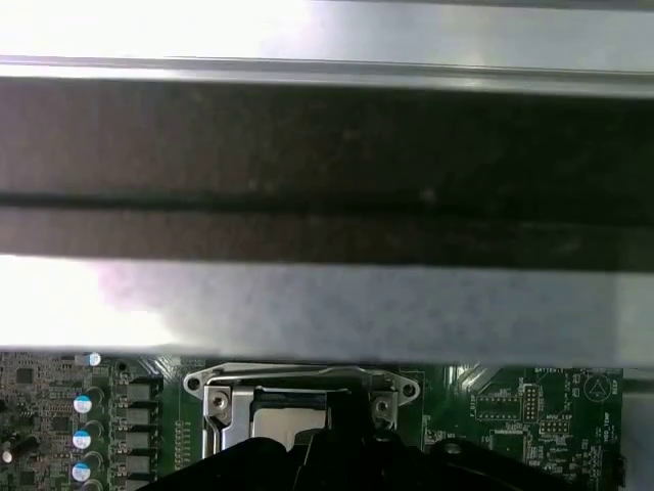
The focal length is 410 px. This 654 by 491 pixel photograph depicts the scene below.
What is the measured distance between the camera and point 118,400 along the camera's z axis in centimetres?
17.6

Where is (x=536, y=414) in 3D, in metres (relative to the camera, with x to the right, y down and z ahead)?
(0.094, 0.073, 0.179)

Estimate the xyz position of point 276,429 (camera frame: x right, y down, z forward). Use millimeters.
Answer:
(-20, 75, 169)

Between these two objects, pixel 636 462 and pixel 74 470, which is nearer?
pixel 74 470

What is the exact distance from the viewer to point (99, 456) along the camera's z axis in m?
0.176

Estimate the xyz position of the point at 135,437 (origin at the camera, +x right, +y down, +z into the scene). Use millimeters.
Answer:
(-80, 79, 170)

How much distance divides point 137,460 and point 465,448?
0.138 metres

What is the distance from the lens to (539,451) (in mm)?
179

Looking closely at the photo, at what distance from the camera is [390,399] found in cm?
17.3

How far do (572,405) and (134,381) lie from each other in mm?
193

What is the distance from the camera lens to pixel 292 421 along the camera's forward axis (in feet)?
0.555

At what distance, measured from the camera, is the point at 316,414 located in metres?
0.169

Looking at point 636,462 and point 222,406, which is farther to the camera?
point 636,462

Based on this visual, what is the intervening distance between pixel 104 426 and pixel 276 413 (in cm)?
7.7

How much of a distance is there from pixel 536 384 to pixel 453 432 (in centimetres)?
4.3

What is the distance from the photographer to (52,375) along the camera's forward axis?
6.94 inches

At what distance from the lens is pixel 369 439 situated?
0.364ft

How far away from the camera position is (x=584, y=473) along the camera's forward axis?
0.587 ft

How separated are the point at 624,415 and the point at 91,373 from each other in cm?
24.9

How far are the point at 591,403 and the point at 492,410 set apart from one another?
0.045 m
